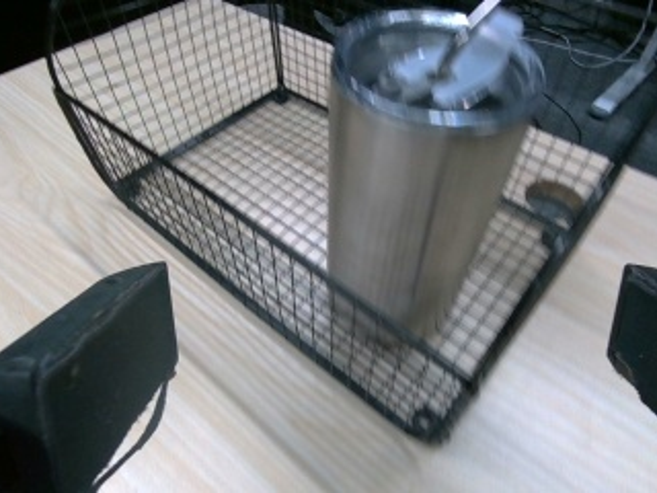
Prompt: Where in the image do you see a tumbler, and how far from the camera (in centimeters)?
Response: (423, 163), 17 centimetres

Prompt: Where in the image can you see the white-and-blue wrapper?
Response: No white-and-blue wrapper in view, so I can't say.

